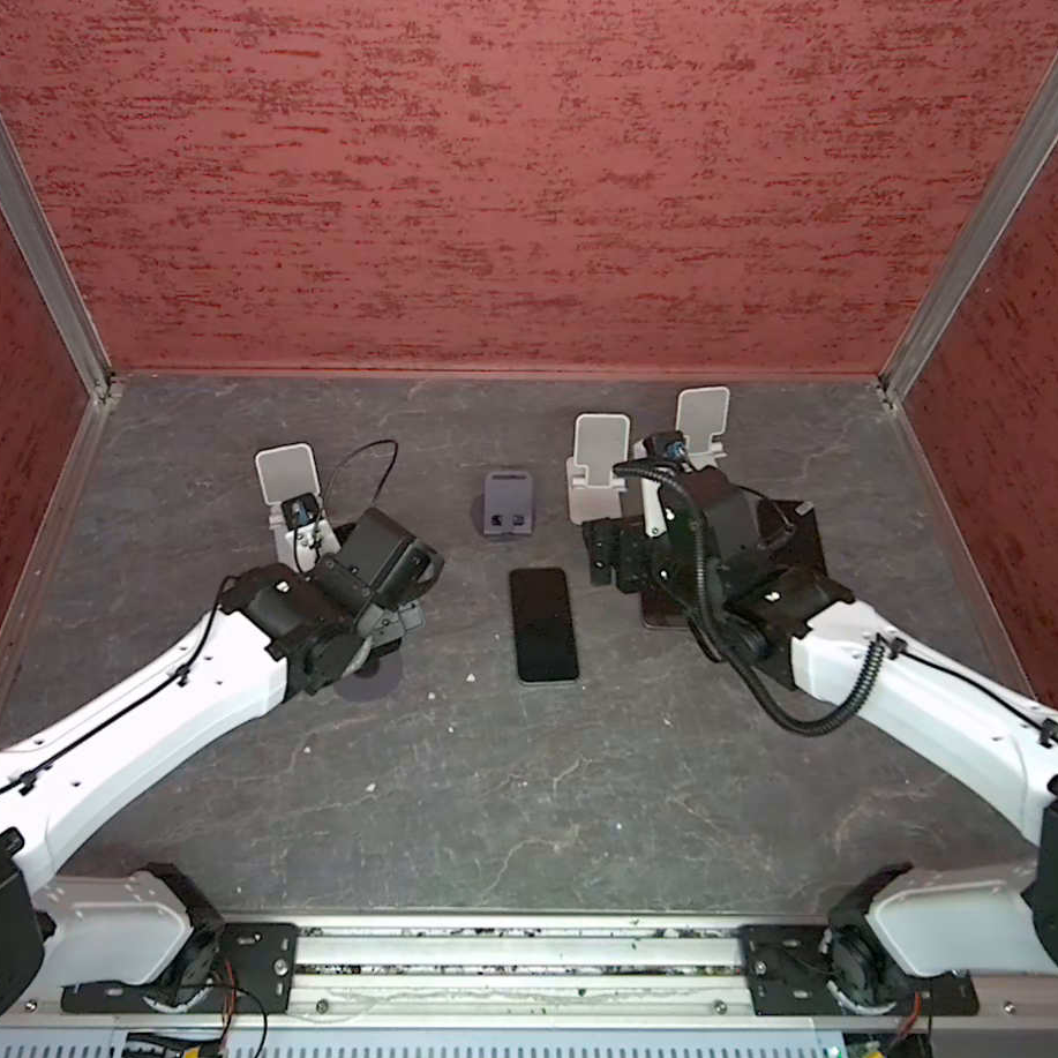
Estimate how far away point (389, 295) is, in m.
1.154
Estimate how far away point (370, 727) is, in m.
0.902
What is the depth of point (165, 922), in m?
0.619
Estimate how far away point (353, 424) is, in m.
1.182
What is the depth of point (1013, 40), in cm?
89.2
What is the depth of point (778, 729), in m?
0.562
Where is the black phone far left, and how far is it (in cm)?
(550, 653), 95.1 cm
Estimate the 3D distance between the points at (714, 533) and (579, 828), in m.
0.383
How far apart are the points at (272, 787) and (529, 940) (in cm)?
29.3
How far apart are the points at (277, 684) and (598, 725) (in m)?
0.480
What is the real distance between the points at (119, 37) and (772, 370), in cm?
96.8
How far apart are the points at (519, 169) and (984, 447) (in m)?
0.694
